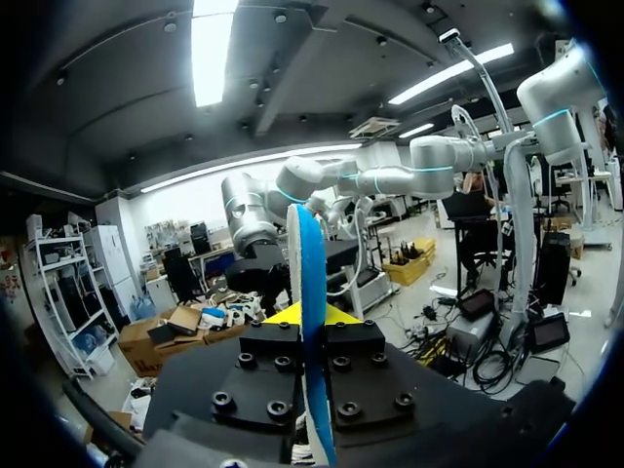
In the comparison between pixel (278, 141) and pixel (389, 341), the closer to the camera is pixel (389, 341).
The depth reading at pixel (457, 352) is 0.8 m.
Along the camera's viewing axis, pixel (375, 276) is 1.9 m out.
